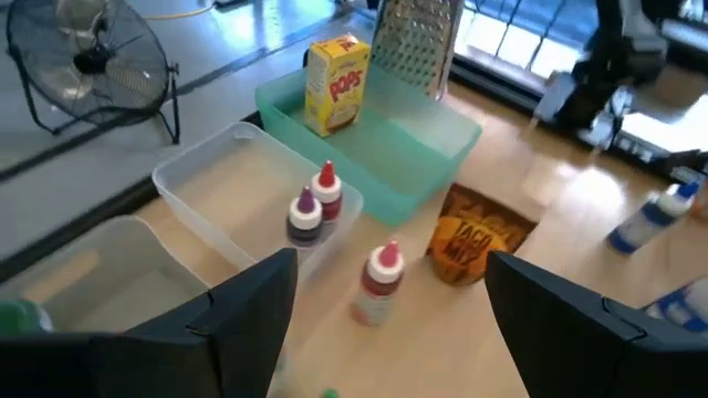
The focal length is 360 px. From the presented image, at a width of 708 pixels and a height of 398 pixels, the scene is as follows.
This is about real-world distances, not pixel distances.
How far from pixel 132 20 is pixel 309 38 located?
1275mm

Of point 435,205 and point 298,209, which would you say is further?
point 435,205

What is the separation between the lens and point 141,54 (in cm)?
142.3

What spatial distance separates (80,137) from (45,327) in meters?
1.738

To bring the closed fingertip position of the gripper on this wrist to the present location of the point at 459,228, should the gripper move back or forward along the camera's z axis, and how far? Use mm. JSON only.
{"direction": "forward", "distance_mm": 238}

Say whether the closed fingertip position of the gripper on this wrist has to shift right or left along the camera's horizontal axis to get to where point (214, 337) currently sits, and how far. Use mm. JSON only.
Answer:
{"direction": "left", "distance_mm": 34}

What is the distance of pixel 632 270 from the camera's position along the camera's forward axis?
0.437 meters

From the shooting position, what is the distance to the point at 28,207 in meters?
1.307

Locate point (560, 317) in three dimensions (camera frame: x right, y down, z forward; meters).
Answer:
(0.041, 0.023, 0.072)

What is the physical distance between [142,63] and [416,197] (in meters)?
1.520

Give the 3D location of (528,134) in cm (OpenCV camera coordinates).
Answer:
(28.4, -11.3, 59.1)

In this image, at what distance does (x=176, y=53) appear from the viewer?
2.088 metres

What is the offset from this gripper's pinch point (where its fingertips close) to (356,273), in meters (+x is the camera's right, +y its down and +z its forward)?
(-0.011, 0.057, 0.275)

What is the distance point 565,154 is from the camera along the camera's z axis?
56.9 cm

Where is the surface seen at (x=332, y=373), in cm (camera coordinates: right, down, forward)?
(-2.2, 15.2, 31.8)

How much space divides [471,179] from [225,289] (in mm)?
469

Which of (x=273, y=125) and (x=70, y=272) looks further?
(x=273, y=125)

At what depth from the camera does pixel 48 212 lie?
1302 millimetres

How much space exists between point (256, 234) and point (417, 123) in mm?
289

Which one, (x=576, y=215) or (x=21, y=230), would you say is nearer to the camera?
(x=576, y=215)

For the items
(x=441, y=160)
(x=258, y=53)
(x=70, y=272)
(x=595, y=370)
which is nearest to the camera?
(x=595, y=370)

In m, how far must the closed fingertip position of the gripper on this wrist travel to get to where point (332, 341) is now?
0.254

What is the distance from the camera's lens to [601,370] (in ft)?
0.204

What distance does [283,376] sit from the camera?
31.0 cm

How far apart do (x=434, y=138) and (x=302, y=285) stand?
29.3 centimetres

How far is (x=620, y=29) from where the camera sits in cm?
48.7

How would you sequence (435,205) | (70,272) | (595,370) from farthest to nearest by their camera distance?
(435,205), (70,272), (595,370)
